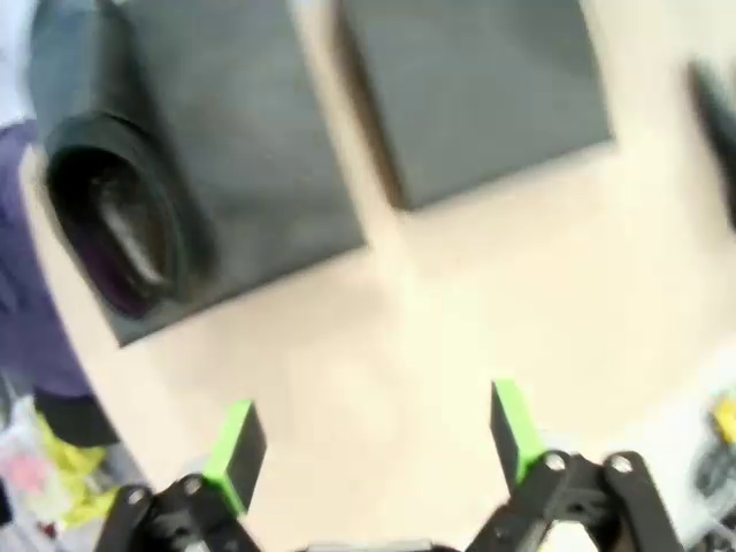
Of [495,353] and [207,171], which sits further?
[495,353]

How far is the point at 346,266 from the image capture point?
37.0cm

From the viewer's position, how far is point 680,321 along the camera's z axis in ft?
1.381

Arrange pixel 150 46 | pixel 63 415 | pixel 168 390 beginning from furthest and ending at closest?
pixel 63 415
pixel 168 390
pixel 150 46

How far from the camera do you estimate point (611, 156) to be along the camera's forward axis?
39.2cm

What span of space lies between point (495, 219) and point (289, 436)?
0.284 metres

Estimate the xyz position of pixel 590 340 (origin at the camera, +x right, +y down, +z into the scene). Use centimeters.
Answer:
(23.8, 6.3, 40.5)

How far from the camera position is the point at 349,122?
0.358 m

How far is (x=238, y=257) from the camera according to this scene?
288 millimetres

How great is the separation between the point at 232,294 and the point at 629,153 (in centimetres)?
43.5

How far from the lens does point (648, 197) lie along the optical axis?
0.402m

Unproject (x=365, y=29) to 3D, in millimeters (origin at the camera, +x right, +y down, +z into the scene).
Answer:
(-3, -179, 259)

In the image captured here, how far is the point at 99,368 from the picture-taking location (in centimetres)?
34.7

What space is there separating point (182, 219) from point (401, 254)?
0.702 ft

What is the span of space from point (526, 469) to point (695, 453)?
85.9 centimetres

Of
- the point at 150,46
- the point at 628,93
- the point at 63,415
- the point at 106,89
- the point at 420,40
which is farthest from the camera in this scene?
the point at 63,415

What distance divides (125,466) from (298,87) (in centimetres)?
143.5

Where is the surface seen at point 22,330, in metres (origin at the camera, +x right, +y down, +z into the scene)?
(-0.669, 0.093, 0.606)

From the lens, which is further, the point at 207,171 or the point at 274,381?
the point at 274,381

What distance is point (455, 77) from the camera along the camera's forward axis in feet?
0.929

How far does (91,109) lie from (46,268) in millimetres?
251

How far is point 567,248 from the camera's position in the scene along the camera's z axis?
0.394 metres

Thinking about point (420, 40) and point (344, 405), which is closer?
point (420, 40)
